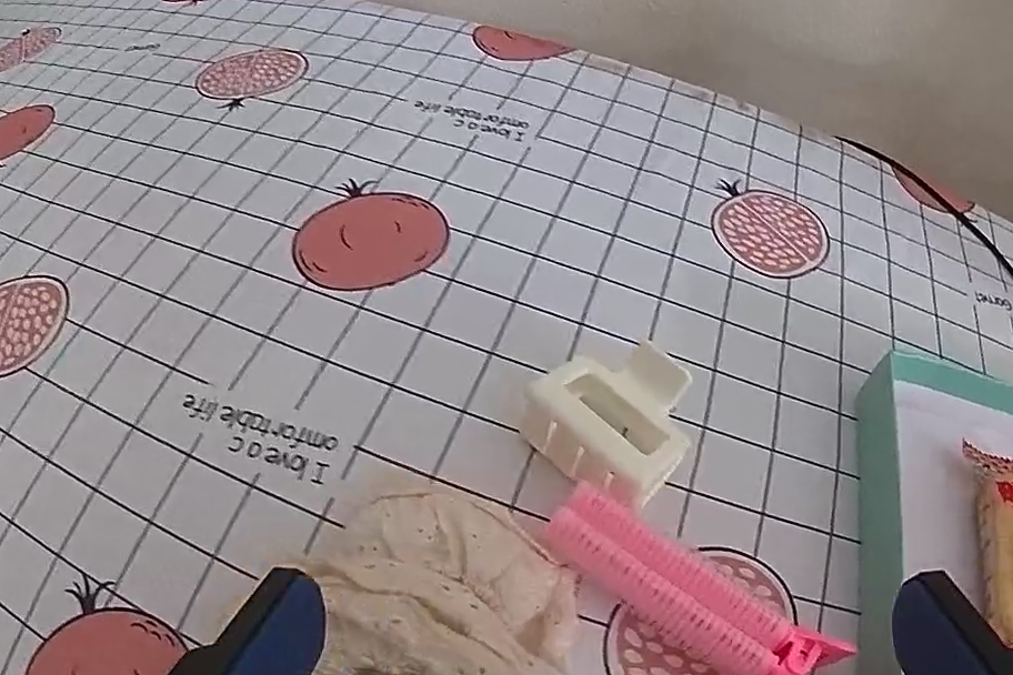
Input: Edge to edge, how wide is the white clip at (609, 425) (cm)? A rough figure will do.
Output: About 5 cm across.
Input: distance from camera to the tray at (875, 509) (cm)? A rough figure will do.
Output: Estimated at 24 cm.
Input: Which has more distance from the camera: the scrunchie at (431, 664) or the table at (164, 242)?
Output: The table, it's more distant.
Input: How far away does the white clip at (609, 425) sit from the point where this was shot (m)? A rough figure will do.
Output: 0.22 m or so.
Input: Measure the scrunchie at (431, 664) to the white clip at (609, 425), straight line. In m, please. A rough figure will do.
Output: Around 0.10 m.
